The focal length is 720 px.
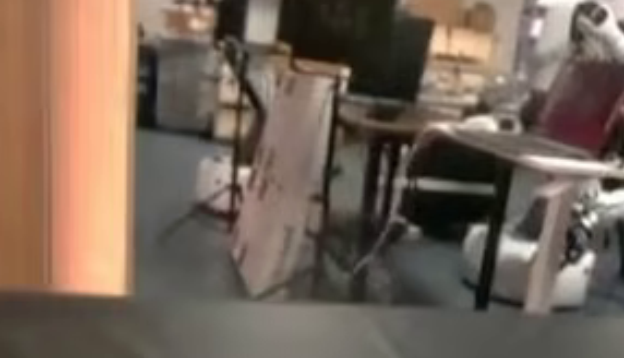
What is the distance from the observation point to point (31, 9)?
1757 millimetres

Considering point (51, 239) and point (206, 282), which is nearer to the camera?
point (51, 239)

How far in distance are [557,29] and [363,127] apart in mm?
1085

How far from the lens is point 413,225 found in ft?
13.348

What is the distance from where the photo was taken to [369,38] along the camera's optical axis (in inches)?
87.27

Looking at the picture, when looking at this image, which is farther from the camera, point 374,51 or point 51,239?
point 374,51

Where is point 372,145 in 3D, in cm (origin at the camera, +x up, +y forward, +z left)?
(10.3, 231.7, -19.4)

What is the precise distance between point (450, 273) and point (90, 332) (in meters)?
2.961

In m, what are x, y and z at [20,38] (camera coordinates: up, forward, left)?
(0.321, 1.759, 0.676)

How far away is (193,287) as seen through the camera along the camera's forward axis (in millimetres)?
2862

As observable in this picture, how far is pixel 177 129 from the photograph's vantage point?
5.930m

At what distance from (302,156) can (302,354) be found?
2.067 meters

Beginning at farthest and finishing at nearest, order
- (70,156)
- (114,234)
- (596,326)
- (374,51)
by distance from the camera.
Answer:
(374,51) → (70,156) → (114,234) → (596,326)

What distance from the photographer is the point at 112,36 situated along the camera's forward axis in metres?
1.462

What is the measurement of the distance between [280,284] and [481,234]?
104.1 centimetres

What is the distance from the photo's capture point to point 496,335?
58.9 cm

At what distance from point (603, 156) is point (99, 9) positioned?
1.204 metres

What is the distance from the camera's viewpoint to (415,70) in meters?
3.467

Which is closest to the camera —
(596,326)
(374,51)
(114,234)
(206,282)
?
(596,326)

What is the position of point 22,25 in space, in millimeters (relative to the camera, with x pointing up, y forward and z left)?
(350, 1757, 669)

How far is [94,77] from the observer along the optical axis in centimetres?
155.2

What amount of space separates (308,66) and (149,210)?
5.712ft

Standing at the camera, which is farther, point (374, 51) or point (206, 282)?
point (206, 282)
